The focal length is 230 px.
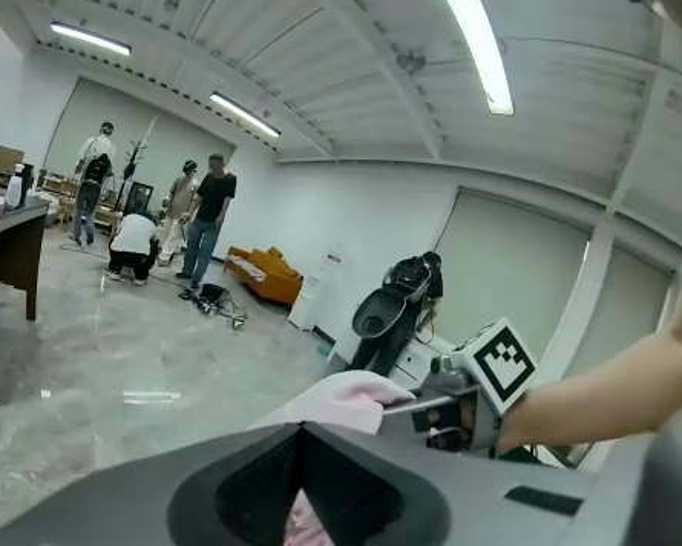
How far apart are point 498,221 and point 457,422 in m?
2.937

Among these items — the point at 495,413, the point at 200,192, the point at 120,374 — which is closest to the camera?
the point at 495,413

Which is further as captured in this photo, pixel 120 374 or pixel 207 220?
pixel 207 220

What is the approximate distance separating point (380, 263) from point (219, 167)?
2371 millimetres

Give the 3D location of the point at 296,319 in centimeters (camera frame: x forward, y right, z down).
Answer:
(318.5, -62.3, 66.0)

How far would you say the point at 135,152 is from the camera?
2911 millimetres

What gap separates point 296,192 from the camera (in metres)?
4.456

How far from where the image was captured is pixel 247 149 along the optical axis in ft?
14.462

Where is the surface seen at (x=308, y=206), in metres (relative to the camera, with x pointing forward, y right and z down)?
(4.154, -0.556, -1.215)

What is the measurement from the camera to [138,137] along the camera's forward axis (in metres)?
3.053

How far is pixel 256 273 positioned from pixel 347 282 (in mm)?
1452

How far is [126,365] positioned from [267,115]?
4.152m

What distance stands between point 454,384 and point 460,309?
2.557 m

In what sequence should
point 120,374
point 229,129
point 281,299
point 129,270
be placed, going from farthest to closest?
point 229,129 > point 281,299 > point 129,270 > point 120,374

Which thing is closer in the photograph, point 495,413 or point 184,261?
point 495,413

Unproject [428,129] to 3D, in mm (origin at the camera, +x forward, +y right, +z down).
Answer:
(2351, 967, -1544)

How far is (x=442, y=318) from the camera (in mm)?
2521

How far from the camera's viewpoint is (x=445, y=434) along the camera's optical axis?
18.3 cm

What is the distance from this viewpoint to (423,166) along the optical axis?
10.198ft

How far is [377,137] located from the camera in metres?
3.213

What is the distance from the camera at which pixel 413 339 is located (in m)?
2.069

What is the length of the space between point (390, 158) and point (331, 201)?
3.762 ft

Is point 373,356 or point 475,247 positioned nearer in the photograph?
point 373,356
